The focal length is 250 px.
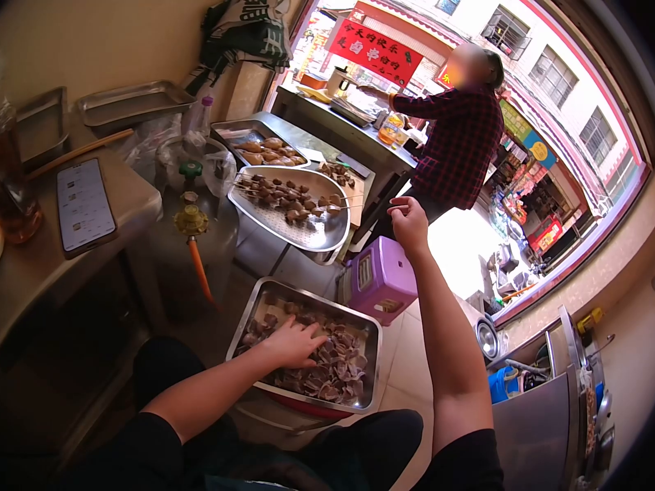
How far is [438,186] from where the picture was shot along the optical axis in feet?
3.313

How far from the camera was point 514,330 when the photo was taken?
64.38 inches

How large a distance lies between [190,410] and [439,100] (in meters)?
1.211

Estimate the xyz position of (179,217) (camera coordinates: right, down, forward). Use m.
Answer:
(-0.300, -0.057, 0.447)

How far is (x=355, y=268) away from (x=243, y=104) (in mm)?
1114

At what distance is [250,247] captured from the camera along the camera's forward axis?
52.43 inches

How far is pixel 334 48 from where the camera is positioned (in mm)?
1782

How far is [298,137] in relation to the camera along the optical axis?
1.135 metres

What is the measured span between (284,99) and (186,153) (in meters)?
0.960

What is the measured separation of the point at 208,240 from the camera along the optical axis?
59.6cm

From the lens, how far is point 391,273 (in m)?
1.108

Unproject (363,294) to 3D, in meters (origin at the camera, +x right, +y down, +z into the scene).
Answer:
(0.165, 0.224, 1.129)

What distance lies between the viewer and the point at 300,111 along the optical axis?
4.281ft

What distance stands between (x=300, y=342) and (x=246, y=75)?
1.275m

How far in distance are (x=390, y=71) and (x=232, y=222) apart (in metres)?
1.899

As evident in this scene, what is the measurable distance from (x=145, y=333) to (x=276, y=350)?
47.9 centimetres

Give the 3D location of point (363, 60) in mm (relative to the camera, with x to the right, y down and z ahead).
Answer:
(342, -1536, 1668)

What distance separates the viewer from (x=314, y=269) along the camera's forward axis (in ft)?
4.392
